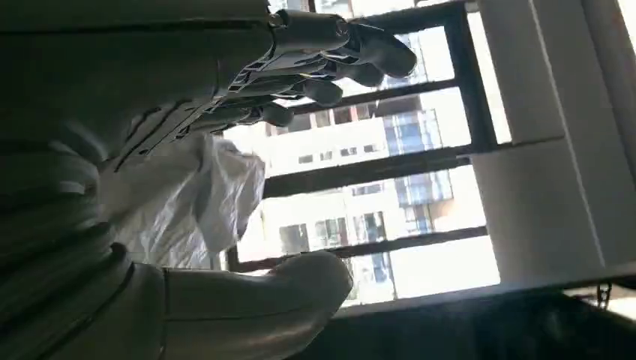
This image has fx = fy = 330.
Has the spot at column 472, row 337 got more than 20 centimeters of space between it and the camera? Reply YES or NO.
YES
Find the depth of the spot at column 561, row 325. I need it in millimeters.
roughly 300 millimeters
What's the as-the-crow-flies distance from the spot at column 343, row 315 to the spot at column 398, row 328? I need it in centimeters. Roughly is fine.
roughly 6 centimeters
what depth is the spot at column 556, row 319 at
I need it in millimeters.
roughly 302 millimeters
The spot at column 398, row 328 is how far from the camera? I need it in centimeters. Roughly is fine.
roughly 32 centimeters
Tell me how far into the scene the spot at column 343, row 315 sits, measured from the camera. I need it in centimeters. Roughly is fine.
roughly 33 centimeters
